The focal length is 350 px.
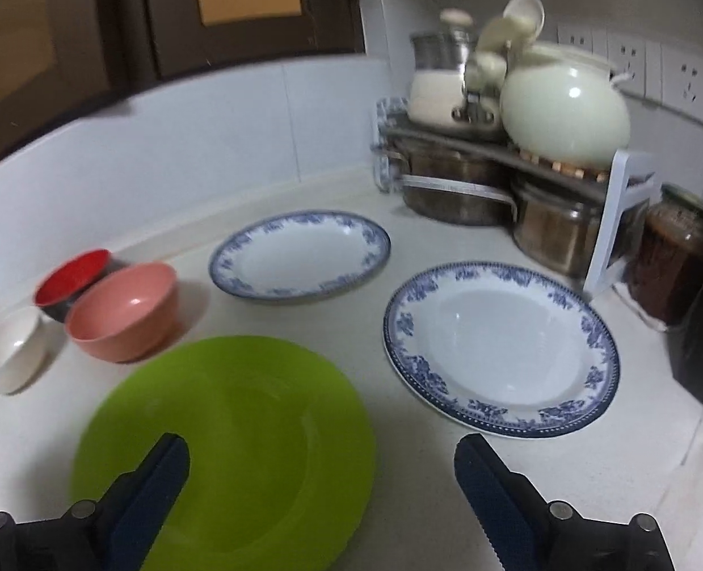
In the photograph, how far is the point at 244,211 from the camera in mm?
498

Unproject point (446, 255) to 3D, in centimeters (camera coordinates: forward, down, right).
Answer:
(41.0, -3.7, 11.4)

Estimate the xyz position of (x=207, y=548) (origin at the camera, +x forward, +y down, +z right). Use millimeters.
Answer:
(145, 148, -81)

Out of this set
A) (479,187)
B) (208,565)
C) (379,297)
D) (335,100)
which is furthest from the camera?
(335,100)

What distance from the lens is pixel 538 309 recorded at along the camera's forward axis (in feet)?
1.048

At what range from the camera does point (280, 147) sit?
1.615 ft

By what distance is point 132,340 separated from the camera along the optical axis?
0.835 ft

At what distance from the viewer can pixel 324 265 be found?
1.324ft

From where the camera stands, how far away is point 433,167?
451 millimetres

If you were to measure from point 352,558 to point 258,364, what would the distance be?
6.30 inches

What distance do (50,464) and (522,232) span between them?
0.559 meters

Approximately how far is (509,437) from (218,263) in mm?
362

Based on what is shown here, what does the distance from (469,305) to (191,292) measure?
1.001 ft

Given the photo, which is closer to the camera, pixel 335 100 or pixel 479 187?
pixel 479 187

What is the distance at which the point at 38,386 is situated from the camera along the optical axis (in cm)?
25.7

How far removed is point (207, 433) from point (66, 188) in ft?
1.306

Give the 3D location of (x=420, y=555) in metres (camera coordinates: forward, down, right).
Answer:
(0.147, 0.144, 0.042)

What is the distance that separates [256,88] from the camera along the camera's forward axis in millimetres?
429

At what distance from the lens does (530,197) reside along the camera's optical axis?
13.94 inches

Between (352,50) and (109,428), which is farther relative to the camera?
(352,50)

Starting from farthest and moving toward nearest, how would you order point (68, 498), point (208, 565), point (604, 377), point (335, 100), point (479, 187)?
point (335, 100) → point (479, 187) → point (604, 377) → point (68, 498) → point (208, 565)

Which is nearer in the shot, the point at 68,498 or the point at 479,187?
the point at 68,498

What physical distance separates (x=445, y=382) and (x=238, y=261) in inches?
11.47
